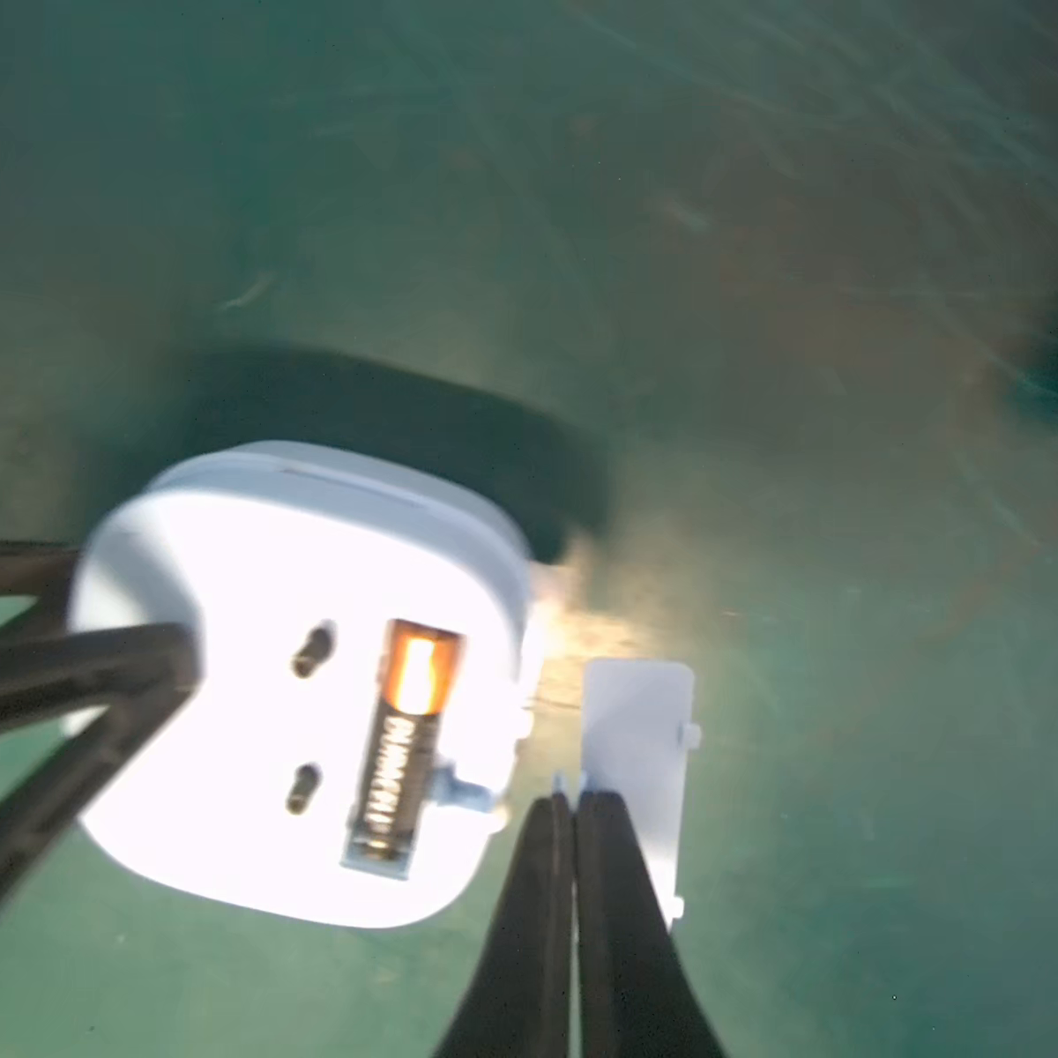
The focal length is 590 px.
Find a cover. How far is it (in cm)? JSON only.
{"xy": [640, 733], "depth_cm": 9.4}
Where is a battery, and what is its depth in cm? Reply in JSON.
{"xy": [403, 733], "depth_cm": 11.7}
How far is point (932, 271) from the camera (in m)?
0.14
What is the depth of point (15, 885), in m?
0.09
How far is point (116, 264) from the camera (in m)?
0.13
